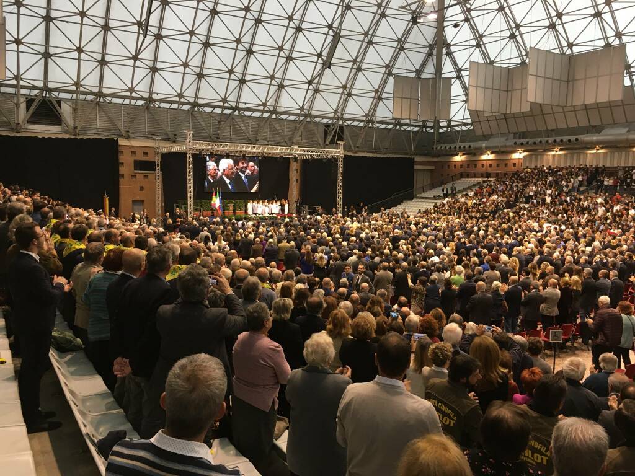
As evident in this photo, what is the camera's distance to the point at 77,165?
997 inches

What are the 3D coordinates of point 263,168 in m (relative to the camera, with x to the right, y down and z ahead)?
(-3.45, -4.45, 31.78)

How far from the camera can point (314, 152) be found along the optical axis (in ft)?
86.7

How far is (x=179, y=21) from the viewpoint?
961 inches

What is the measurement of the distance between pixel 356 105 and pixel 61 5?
17.5 meters

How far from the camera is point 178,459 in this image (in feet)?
5.35

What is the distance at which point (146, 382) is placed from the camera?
11.7ft

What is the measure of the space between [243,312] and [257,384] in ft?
1.75

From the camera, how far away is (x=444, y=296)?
28.7 ft

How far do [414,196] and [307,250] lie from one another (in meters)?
27.7

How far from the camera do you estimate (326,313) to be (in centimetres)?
541

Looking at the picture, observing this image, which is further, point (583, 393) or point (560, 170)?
point (560, 170)

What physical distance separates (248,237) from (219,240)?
0.96 meters

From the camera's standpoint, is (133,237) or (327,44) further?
(327,44)

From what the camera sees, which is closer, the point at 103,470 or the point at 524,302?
the point at 103,470

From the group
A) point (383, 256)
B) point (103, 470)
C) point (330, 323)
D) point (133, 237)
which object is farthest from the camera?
point (383, 256)

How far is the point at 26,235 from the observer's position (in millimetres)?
3770

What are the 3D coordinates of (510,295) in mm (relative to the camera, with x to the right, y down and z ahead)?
(3462, 1039, 8852)

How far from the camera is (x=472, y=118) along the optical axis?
35.0 meters

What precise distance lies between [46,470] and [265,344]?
1667 mm

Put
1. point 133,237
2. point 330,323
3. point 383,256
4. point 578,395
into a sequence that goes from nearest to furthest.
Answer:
1. point 578,395
2. point 330,323
3. point 133,237
4. point 383,256

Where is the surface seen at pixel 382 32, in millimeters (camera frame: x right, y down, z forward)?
(3984, -12519, 30078)

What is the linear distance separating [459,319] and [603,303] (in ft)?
9.91
